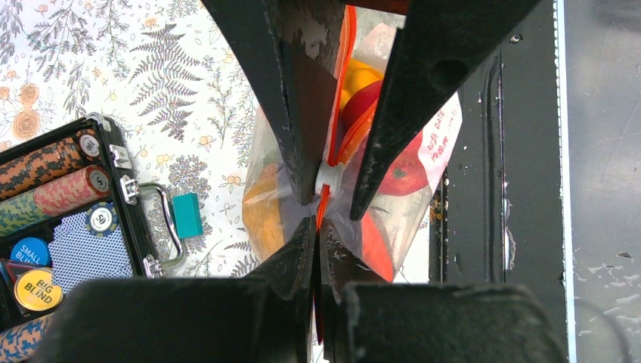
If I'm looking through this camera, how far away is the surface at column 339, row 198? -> 0.148 meters
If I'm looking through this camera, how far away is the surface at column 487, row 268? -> 0.347 meters
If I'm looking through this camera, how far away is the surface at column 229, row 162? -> 0.392 meters
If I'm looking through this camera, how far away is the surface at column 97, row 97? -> 0.420 meters
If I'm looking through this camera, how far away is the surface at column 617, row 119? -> 0.345 meters
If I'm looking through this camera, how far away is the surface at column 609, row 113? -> 0.347 meters
